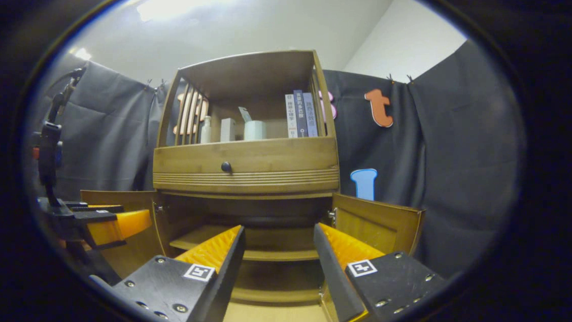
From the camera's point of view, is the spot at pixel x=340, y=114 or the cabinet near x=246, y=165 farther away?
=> the spot at pixel x=340, y=114
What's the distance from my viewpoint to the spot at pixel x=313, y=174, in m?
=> 0.092m
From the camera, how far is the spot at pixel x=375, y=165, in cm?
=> 18.1cm
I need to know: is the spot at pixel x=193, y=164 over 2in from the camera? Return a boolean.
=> true
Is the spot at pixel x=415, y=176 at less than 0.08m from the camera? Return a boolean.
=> false
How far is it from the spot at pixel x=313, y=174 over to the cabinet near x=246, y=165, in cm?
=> 4.0cm
